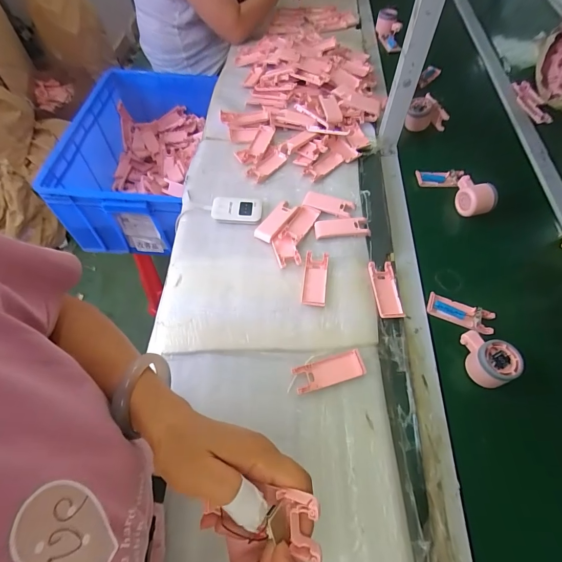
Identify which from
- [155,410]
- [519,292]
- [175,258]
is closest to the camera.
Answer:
[155,410]

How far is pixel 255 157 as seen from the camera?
74.8cm

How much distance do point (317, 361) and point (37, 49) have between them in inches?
96.20

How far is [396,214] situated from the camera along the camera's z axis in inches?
26.67

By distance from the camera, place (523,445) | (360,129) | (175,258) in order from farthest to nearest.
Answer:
(360,129) → (175,258) → (523,445)

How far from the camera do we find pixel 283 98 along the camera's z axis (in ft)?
2.822

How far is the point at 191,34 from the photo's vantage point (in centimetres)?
105.0

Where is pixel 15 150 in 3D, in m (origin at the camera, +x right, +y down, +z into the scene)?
(-1.036, -0.508, 1.344)

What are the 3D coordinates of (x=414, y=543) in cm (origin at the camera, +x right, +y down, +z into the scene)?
(15.9, 31.2, 41.0)

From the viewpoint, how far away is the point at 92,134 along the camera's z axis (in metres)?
1.013

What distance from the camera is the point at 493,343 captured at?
0.498 metres

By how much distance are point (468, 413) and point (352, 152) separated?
55.3 centimetres

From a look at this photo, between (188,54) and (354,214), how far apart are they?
2.775ft

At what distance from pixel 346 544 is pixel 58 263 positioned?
435 mm

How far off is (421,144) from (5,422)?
2.821 feet

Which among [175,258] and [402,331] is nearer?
[402,331]

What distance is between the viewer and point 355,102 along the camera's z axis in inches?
32.07

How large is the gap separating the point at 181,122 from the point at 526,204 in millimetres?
988

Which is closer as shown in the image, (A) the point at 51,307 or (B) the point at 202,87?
(A) the point at 51,307

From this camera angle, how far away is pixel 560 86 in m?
0.868

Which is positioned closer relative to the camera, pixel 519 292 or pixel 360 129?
pixel 519 292

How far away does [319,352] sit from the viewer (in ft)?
1.739

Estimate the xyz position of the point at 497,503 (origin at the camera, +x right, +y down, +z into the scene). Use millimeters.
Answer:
(291, 300, 464)
